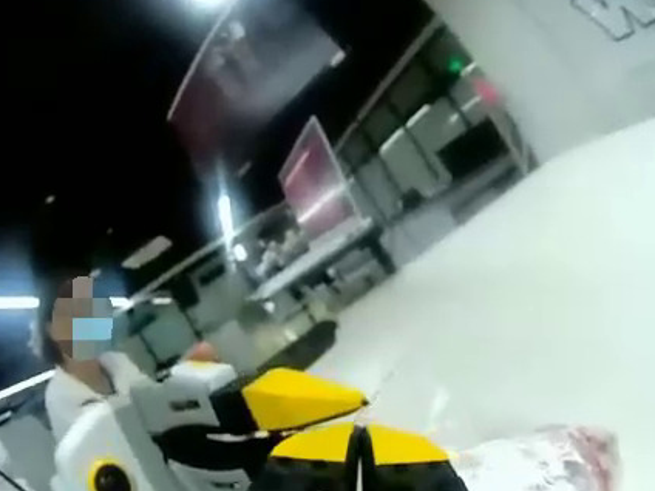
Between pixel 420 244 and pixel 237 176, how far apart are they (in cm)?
195.4

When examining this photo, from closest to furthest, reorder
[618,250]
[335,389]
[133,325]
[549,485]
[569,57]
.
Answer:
[549,485] < [335,389] < [618,250] < [569,57] < [133,325]

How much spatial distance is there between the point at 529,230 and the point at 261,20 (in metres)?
0.685

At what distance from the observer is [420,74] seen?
3.592 metres

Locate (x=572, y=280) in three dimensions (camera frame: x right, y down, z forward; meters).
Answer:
(0.221, 0.027, 0.235)

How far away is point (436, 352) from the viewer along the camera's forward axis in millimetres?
279

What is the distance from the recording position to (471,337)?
0.873 ft

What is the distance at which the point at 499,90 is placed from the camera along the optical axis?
2.315 meters

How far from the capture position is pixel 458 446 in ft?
0.502

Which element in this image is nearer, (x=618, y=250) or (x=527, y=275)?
(x=618, y=250)

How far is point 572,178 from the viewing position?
0.551 meters

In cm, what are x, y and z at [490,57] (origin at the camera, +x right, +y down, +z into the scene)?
(134.5, -165.9, 221.7)

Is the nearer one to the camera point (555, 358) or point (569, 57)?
point (555, 358)

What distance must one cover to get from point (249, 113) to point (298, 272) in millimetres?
423

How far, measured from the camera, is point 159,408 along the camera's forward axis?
138 mm

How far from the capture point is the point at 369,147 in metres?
4.786

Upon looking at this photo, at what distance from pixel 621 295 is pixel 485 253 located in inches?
11.99

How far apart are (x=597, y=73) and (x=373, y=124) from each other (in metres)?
3.278

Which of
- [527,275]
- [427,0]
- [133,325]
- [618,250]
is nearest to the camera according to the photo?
[618,250]

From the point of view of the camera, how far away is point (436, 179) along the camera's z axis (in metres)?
4.149

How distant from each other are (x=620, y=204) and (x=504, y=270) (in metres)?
0.192

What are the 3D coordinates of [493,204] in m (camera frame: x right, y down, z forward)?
(0.450, -0.120, 0.808)

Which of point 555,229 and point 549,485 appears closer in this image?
point 549,485
